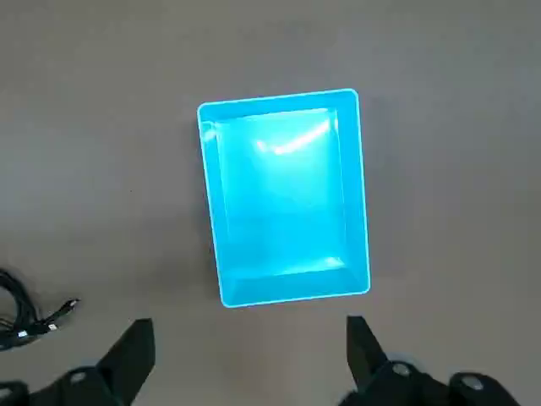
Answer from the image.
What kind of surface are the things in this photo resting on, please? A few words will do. A smooth, plain greyish-brown surface
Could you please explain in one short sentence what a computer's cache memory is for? It keeps frequently used data close to the processor so it can be reached faster.
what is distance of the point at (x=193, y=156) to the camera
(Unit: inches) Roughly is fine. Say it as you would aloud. twenty-three inches
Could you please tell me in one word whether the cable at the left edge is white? Black
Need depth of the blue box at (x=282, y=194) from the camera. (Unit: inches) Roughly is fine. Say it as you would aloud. twenty-four inches
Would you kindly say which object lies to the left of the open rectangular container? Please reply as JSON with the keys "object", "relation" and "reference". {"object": "coiled cable", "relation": "left of", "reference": "open rectangular container"}
